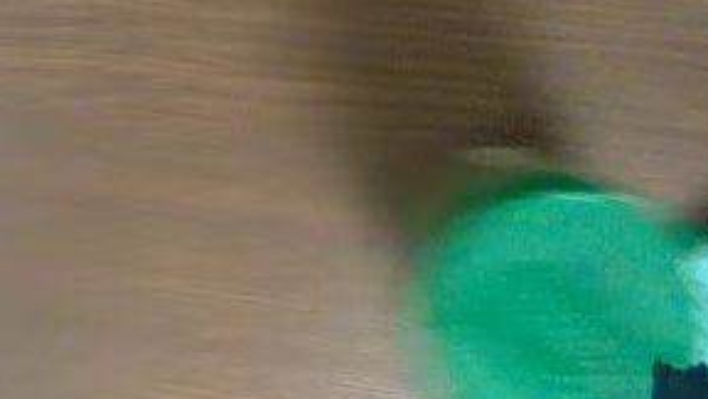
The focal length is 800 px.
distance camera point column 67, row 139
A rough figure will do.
About 26 cm.

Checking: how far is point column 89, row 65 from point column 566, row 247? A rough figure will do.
About 16 cm.

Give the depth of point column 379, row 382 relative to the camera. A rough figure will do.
About 28 cm.

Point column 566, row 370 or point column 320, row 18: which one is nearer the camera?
Point column 566, row 370.

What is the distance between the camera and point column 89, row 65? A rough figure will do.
About 26 cm.

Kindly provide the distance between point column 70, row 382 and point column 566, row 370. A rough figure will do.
About 17 cm.

